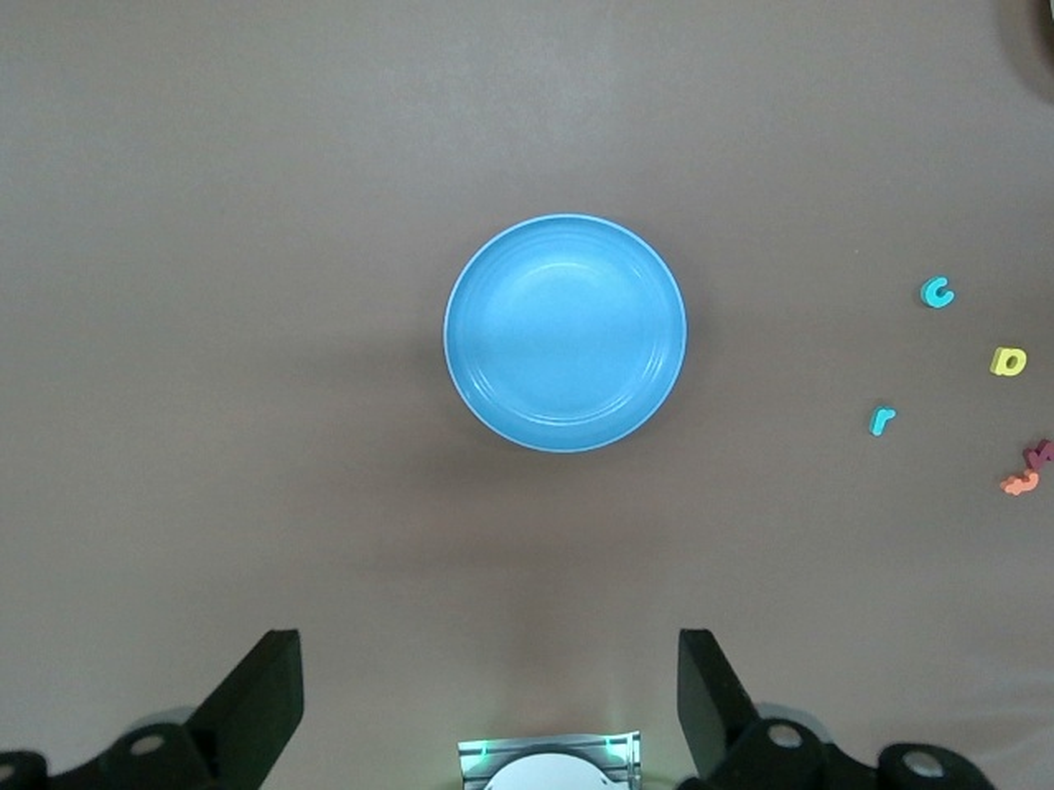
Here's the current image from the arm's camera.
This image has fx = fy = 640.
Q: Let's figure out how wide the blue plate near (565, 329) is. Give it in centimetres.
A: Approximately 19.7 cm.
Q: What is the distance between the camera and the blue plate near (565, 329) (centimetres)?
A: 53.9 cm or so.
